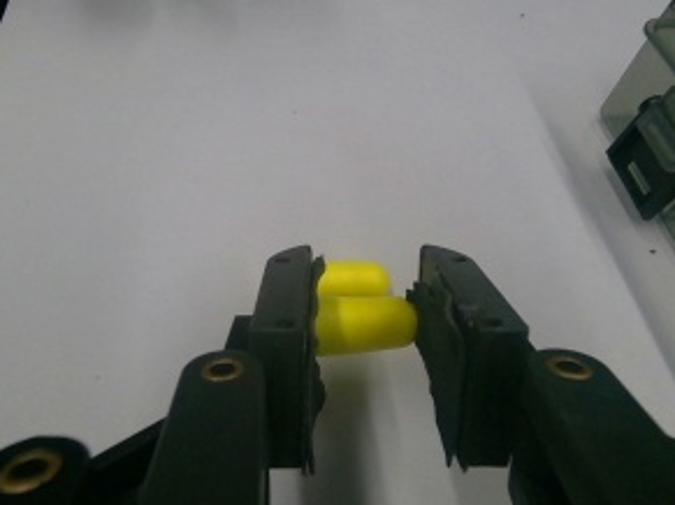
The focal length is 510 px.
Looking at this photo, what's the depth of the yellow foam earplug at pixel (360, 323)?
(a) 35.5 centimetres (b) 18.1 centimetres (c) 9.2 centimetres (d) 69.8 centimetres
(c) 9.2 centimetres

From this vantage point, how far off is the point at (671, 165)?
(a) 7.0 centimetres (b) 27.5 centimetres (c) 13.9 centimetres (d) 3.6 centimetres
(c) 13.9 centimetres

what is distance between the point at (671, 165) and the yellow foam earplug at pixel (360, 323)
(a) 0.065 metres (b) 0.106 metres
(b) 0.106 metres

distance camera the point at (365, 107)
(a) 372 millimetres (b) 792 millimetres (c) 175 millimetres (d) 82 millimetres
(c) 175 millimetres

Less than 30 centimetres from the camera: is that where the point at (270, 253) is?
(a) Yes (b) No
(a) Yes

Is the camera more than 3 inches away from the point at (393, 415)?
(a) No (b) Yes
(b) Yes

